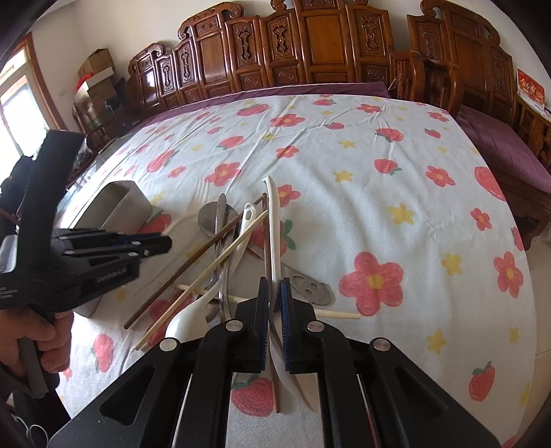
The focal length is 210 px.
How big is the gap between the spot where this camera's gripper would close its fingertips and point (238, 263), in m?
0.073

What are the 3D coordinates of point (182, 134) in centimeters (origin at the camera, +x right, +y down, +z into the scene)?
(-23.5, -25.0, 46.5)

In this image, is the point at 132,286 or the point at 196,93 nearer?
the point at 132,286

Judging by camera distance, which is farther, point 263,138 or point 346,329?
point 263,138

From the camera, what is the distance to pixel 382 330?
0.430 feet

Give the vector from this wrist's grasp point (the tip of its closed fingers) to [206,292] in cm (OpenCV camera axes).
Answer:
(-5.9, 1.4, 4.2)

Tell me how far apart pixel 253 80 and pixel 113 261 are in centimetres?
128.4

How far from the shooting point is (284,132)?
338mm

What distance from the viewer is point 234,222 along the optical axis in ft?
0.706

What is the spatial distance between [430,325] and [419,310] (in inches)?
0.67

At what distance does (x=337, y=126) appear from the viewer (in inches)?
12.63

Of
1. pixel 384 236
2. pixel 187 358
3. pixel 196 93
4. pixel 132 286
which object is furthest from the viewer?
pixel 196 93

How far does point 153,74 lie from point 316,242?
74.51 inches

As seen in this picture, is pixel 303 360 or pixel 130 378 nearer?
pixel 130 378

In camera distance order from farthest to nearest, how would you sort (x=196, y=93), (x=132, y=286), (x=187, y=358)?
(x=196, y=93) > (x=132, y=286) > (x=187, y=358)

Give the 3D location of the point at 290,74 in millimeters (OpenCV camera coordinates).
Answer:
(90, -861, 921)

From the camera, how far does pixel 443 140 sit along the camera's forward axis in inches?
10.11

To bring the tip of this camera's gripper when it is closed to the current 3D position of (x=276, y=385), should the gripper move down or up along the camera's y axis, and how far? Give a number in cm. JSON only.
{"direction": "down", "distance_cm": 7.3}

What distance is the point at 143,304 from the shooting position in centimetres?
18.7

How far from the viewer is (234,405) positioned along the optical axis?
0.385 feet

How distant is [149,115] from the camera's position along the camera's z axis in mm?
1416

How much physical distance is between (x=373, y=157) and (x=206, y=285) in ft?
0.844

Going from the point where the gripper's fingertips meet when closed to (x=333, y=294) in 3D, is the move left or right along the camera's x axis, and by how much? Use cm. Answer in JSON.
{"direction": "right", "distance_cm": 4.6}

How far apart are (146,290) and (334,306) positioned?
0.631 ft

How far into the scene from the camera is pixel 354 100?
1.307 feet

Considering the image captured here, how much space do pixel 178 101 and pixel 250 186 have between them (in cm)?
151.6

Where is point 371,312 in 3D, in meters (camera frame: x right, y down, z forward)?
(0.074, 0.061, 0.142)
